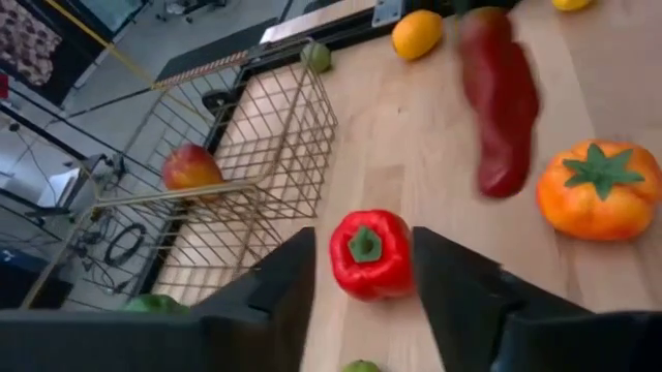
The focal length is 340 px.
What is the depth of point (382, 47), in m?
0.555
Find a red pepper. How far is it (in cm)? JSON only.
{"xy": [368, 244], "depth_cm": 27.6}
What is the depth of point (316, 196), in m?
0.431
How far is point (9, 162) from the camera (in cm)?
263.7
